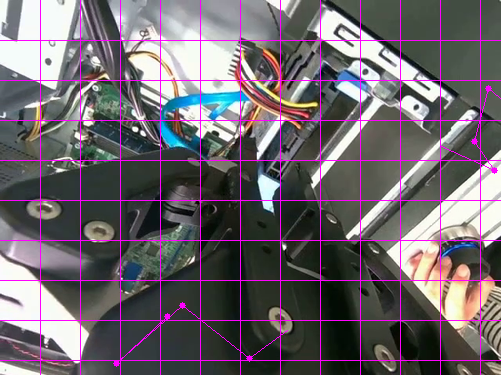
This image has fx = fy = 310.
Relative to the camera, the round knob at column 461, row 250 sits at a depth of 39 centimetres.
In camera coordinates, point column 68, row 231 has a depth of 6 centimetres.
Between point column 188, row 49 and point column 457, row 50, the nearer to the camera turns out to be point column 457, row 50.
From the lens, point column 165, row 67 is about 29 centimetres away.
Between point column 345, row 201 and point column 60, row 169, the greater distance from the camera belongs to point column 60, row 169.
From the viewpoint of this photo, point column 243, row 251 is 8 centimetres away.
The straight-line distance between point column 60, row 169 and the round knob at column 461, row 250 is 48 centimetres.
